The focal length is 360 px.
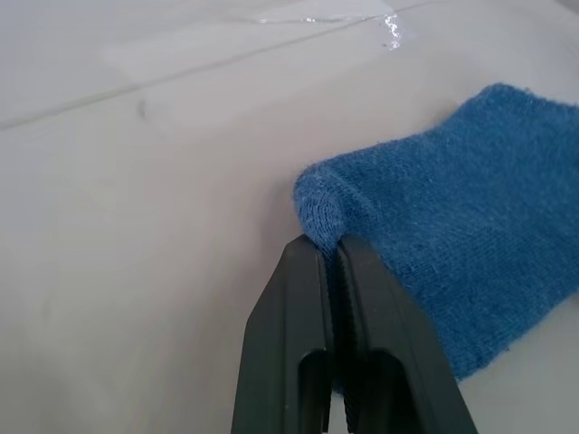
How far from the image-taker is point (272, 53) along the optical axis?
6.47 inches

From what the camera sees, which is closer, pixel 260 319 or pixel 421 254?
pixel 260 319

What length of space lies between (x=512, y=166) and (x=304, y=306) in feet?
0.37

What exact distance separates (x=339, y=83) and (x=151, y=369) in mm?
135

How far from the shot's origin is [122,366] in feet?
0.26

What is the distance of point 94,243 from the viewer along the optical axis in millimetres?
96

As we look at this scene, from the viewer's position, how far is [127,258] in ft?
0.31

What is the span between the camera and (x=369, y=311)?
0.06 meters

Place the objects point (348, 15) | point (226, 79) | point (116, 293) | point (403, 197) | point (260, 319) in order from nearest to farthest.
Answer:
point (260, 319), point (116, 293), point (403, 197), point (226, 79), point (348, 15)

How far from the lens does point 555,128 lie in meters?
0.14

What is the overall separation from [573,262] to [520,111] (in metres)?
0.07

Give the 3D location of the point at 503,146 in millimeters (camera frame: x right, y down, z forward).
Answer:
(83, -28, 137)

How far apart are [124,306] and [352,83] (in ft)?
0.43

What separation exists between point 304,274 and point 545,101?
0.527 feet

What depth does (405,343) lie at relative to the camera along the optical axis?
6.0 centimetres

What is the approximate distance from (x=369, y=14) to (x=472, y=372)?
0.20 metres

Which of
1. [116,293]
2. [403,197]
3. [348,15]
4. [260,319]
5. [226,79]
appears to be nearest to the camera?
[260,319]

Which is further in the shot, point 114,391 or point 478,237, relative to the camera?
point 478,237

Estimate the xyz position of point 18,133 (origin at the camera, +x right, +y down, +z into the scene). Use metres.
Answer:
(-0.084, -0.027, 0.110)

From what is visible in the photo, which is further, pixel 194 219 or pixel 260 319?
pixel 194 219

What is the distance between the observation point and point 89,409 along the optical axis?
0.245ft

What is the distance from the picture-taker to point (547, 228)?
4.82 inches

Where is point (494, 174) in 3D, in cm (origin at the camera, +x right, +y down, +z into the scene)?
(7.6, -1.6, 13.1)
